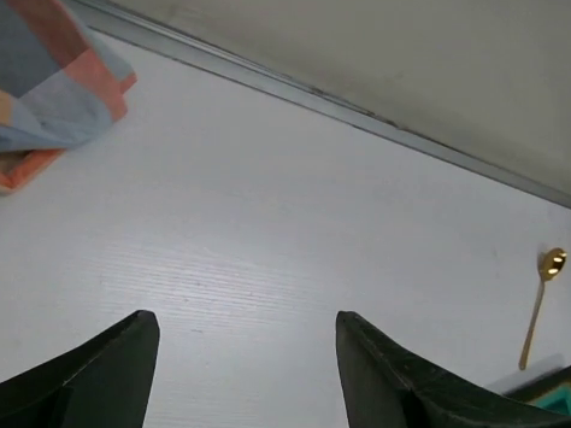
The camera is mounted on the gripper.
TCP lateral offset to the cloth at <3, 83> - 20.0 cm to the left
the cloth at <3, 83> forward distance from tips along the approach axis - 26.8 cm
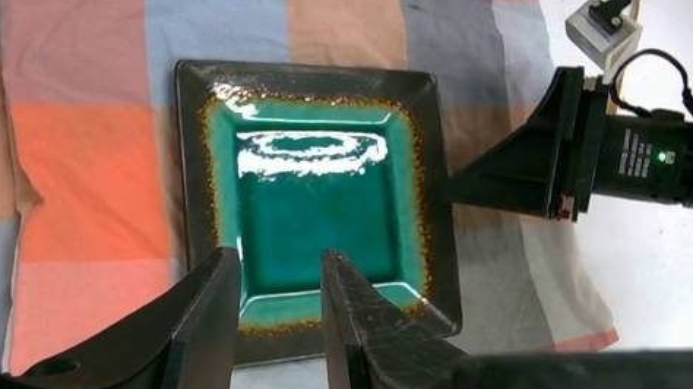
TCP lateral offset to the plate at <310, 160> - 1.5 cm to the right
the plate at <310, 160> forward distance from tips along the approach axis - 20.5 cm
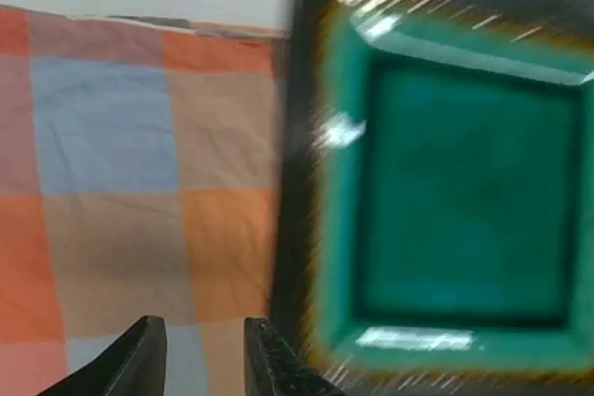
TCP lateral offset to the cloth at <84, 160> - 9.4 cm to the left
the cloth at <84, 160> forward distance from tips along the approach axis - 23.8 cm
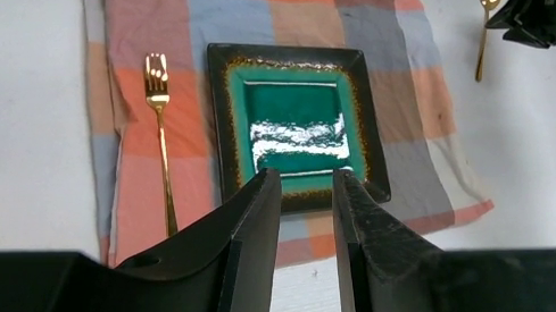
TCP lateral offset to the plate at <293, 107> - 2.7 cm to the left
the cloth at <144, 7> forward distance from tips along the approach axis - 34.4 cm
